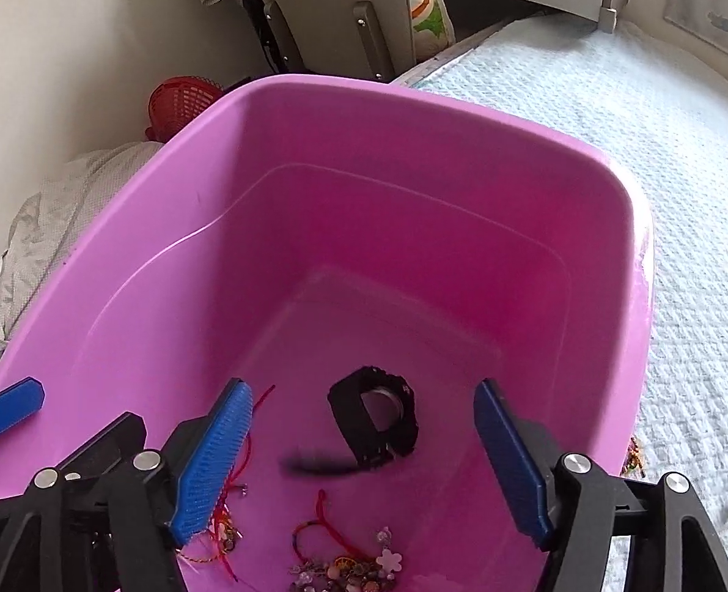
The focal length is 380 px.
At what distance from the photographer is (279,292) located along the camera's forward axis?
322 millimetres

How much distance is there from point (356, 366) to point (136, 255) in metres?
0.18

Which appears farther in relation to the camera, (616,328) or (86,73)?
(86,73)

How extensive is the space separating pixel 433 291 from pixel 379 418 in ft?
0.35

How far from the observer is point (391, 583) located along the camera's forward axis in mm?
210

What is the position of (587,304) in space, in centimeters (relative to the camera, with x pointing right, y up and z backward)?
(9.8, -0.4, -14.5)

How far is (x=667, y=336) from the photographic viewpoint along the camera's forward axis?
0.27 meters

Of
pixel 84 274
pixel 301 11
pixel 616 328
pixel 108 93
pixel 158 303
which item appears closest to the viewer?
pixel 616 328

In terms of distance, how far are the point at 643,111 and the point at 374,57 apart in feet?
1.62

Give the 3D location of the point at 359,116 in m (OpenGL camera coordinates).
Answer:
(-0.003, 0.103, -0.199)

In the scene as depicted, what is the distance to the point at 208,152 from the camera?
20.7 cm

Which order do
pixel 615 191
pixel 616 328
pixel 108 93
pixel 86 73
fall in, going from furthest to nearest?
pixel 108 93 → pixel 86 73 → pixel 615 191 → pixel 616 328

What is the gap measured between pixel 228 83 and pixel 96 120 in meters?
0.45

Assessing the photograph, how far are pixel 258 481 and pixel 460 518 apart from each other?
154 millimetres

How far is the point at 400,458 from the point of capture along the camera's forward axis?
0.851 feet

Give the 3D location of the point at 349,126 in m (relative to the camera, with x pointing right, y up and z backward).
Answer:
(-0.008, 0.100, -0.207)

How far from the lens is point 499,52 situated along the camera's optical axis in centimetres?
51.9

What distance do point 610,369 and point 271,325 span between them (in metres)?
0.28

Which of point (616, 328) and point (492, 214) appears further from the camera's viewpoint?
point (492, 214)

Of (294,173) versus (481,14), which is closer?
(294,173)

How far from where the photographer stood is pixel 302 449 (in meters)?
0.27

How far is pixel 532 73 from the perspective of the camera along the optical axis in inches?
18.85

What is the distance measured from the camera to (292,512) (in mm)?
247
